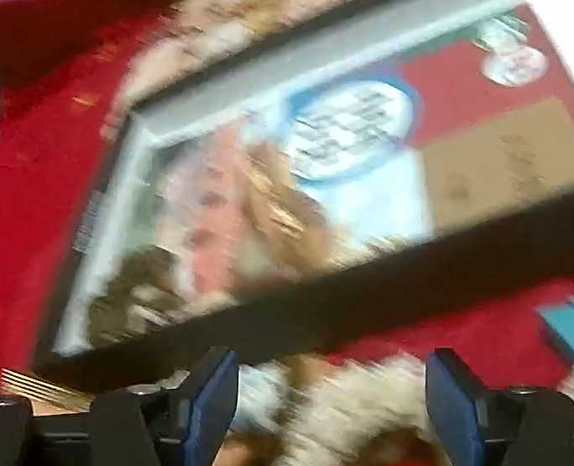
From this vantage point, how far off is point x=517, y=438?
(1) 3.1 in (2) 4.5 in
(1) 3.1 in
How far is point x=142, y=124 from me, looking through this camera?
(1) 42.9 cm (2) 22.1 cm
(1) 42.9 cm
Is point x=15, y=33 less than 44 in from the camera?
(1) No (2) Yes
(2) Yes
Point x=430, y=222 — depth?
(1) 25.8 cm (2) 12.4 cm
(1) 25.8 cm
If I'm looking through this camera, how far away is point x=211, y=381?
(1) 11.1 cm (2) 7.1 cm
(1) 11.1 cm
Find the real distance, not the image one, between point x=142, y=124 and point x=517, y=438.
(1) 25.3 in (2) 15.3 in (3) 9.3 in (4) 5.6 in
(2) 15.3 in
